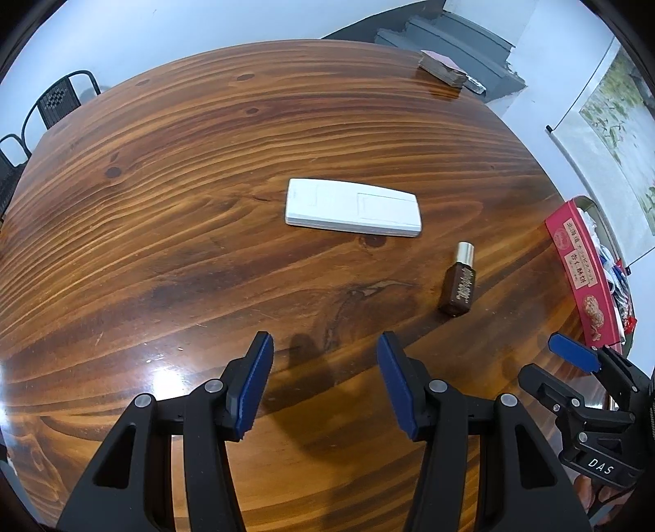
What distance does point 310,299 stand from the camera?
164 mm

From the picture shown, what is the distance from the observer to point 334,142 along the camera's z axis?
8.87 inches

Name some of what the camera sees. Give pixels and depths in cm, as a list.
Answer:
- white remote (353, 207): 17.7 cm
- table (163, 204): 17.7 cm

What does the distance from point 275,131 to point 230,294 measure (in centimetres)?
17.2

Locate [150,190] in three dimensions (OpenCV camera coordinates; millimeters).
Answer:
(-157, -75, 181)

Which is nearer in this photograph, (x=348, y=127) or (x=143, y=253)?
(x=143, y=253)

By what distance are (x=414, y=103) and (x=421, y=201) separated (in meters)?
0.205

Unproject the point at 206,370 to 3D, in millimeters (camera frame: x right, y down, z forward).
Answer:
(-74, 61, 138)

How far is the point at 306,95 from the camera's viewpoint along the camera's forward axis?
0.258 m

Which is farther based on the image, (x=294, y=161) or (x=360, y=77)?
(x=360, y=77)

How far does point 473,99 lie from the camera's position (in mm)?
362

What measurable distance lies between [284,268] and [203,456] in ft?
0.439

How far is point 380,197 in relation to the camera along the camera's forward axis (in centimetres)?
18.4

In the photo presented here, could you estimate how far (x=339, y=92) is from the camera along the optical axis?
0.891ft

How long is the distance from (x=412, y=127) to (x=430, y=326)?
0.239m

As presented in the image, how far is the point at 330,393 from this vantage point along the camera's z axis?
0.468 feet

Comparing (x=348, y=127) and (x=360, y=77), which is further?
(x=360, y=77)

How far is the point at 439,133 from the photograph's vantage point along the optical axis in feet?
0.875
